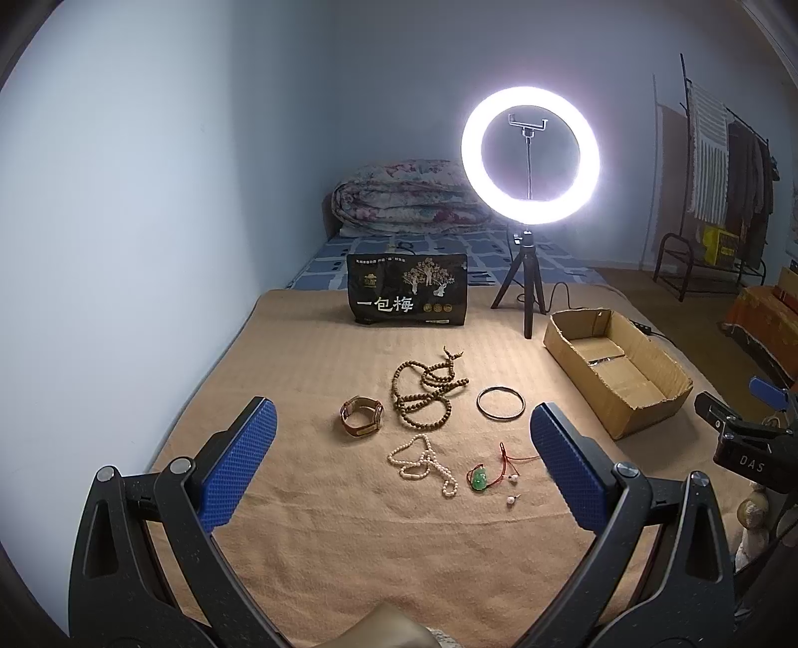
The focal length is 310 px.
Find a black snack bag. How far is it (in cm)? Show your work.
Location: (406, 290)
Edges: (347, 288), (467, 289)
Apparent size = sqrt((467 - 347)^2 + (289 - 288)^2) = 120 px
True size ≈ 23.5 cm
Depth = focal length * true size / apparent size = 310 * 23.5 / 120 = 60.7 cm
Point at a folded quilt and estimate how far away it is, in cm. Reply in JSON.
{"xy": [403, 200], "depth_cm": 123.8}
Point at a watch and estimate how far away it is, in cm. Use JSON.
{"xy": [361, 416], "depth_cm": 40.2}
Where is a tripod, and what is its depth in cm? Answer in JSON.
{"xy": [528, 281], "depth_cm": 55.8}
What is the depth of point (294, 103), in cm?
80.4
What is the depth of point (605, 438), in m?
0.323
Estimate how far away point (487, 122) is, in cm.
44.4
